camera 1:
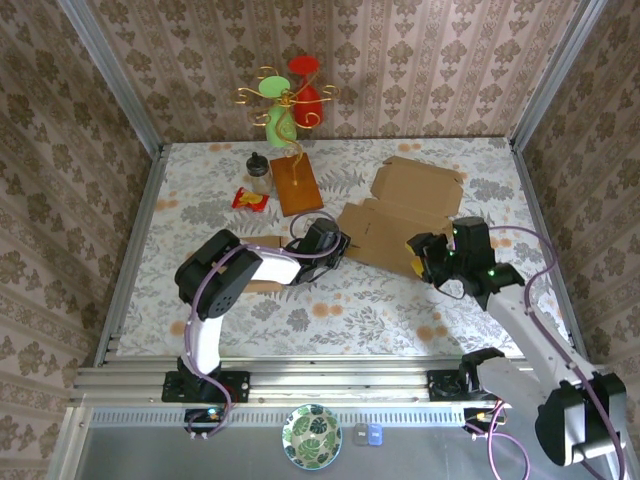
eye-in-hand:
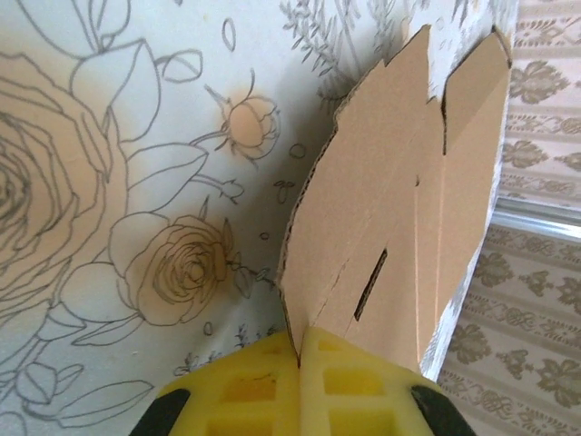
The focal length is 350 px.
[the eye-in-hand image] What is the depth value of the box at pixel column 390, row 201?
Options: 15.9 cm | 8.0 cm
15.9 cm

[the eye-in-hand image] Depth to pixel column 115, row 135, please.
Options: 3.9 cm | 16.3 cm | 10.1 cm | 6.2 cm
6.2 cm

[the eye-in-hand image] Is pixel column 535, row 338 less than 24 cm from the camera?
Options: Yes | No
No

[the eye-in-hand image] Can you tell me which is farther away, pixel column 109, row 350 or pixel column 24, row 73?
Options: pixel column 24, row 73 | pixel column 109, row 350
pixel column 109, row 350

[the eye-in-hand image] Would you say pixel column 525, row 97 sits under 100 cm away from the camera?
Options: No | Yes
Yes

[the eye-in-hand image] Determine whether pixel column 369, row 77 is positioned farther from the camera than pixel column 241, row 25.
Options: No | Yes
Yes

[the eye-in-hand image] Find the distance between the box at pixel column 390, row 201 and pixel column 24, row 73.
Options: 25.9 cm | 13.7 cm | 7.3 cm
13.7 cm

